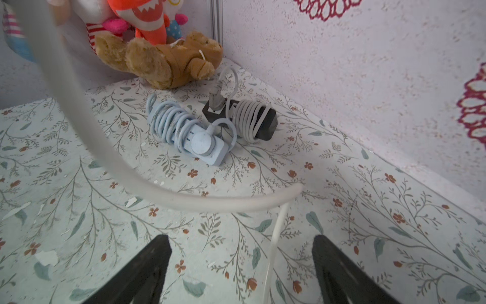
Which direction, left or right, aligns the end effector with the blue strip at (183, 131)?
left
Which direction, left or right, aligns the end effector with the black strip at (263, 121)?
right
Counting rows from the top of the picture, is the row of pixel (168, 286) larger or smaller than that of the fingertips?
larger
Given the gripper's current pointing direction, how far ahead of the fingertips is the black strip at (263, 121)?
23.2 cm
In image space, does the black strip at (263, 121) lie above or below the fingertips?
above
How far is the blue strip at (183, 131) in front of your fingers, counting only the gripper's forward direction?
20.6 cm
